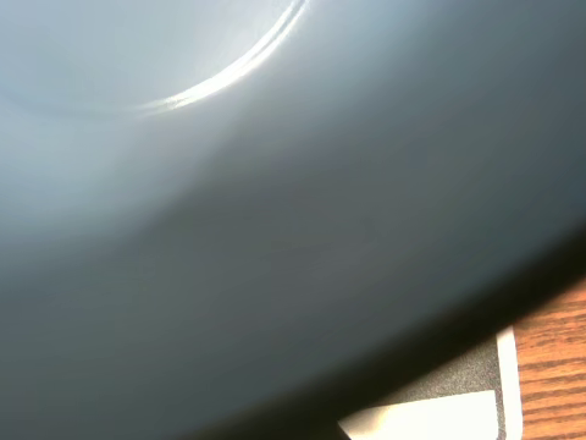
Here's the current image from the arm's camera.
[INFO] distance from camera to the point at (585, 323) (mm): 118
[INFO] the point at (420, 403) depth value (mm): 100
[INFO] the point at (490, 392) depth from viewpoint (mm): 100
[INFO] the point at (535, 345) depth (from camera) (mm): 117
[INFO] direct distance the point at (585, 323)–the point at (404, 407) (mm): 61
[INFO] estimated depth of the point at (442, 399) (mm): 100
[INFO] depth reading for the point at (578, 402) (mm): 117
